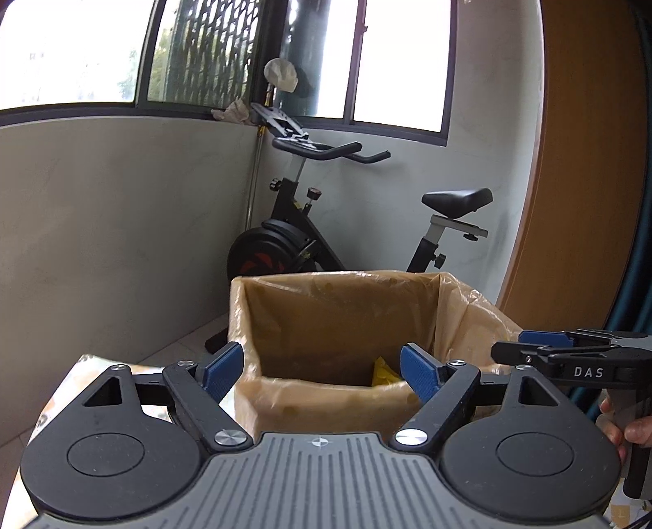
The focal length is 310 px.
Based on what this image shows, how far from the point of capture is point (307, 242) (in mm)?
1241

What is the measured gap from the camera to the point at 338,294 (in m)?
0.387

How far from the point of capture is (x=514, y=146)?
1.034 metres

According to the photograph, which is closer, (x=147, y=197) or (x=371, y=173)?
(x=147, y=197)

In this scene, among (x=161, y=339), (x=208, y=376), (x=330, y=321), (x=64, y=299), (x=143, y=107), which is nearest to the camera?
(x=208, y=376)

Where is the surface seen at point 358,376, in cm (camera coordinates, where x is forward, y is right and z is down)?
(41.7, 4.7, 15.9)

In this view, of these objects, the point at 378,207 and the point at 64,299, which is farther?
the point at 378,207

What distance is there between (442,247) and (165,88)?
4.846 feet

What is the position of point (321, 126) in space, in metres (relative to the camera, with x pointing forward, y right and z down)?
(1.512, -0.021, -0.727)

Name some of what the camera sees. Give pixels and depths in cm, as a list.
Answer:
- bin [327, 326]: 38.8 cm

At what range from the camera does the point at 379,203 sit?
1.361m

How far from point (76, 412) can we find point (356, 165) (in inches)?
55.83

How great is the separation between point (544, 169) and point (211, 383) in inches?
28.92

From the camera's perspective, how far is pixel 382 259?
1.422m

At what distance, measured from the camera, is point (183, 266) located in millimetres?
1292

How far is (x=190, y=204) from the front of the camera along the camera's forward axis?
1245 mm

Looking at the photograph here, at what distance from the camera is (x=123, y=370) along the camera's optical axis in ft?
0.265

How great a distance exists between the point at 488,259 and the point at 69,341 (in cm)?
171.5
